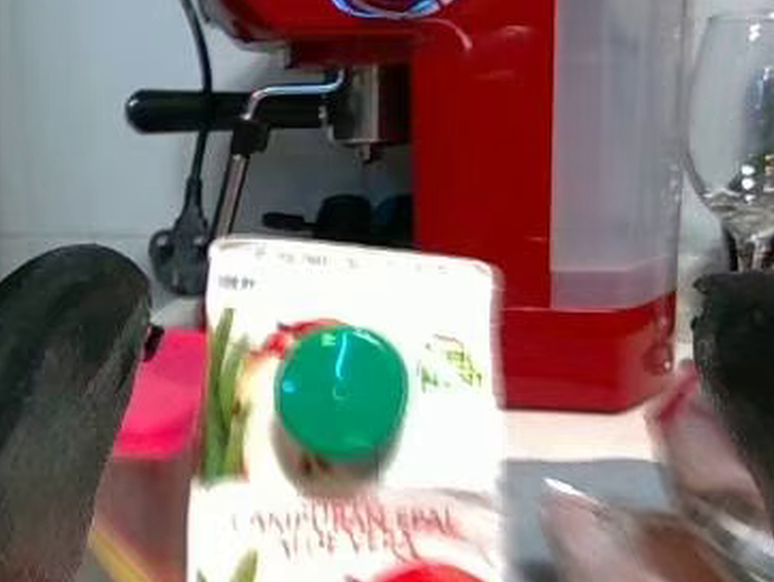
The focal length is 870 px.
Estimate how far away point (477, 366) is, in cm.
19.5
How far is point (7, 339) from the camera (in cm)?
7.2
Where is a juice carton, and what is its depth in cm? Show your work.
Location: (343, 512)
Endpoints: (191, 486), (499, 486)
Span in pixels = 499 - 191 = 308 px
Physical span ≈ 6.7 cm
Distance = focal length * physical span / span in pixels = 870 * 6.7 / 308 = 18.9 cm
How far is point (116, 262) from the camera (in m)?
0.093
